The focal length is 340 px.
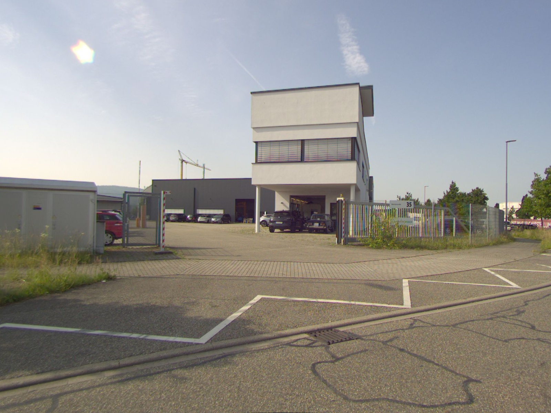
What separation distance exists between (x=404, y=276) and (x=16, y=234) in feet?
35.1

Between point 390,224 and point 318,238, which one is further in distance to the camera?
point 318,238

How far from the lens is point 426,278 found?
26.0ft

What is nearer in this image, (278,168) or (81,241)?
(81,241)

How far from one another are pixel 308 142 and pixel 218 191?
148 feet

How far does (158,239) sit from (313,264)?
7548 mm

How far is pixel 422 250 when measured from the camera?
524 inches

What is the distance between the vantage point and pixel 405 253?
12342mm

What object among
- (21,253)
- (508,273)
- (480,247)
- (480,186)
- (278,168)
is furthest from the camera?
(480,186)

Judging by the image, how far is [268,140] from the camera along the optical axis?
81.6ft

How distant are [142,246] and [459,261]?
10.4m

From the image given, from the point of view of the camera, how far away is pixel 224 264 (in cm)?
947

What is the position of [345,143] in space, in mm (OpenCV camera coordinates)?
(4811, -4203, 23263)

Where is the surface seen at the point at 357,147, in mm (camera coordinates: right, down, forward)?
(6698, -4640, 27395)

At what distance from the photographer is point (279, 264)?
31.7ft

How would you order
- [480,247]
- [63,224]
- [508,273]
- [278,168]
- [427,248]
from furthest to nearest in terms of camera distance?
1. [278,168]
2. [480,247]
3. [427,248]
4. [63,224]
5. [508,273]

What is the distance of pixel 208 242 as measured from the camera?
50.4ft

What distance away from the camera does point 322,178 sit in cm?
2353

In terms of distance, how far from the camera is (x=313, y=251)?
41.0 ft

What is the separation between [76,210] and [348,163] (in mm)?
16956

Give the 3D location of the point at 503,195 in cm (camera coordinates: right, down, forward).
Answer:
(1963, -93, 2868)

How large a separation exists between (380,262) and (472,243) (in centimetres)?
893

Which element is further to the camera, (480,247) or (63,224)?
(480,247)
